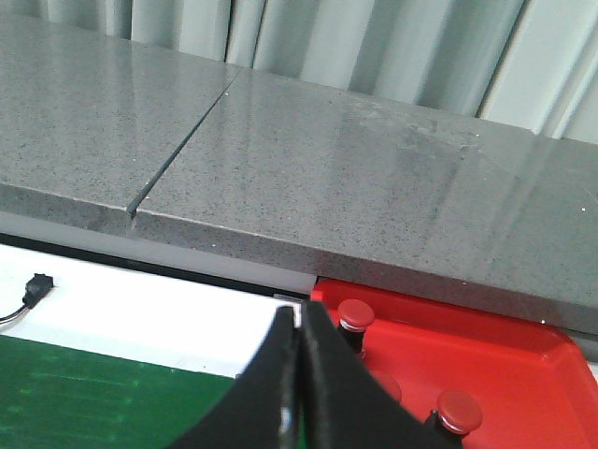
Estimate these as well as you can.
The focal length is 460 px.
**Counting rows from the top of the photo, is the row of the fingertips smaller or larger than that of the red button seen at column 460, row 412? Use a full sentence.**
The row number is smaller for the fingertips.

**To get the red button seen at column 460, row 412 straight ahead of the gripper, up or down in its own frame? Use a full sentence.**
To aim directly at the red button seen at column 460, row 412, the end effector must shift, in its own frame, down.

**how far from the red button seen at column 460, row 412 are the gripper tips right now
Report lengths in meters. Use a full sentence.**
The straight-line distance between the gripper tips and the red button seen at column 460, row 412 is 0.336 meters.

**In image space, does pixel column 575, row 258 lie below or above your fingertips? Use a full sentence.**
Pixel column 575, row 258 appears above the fingertips in the 2D image.

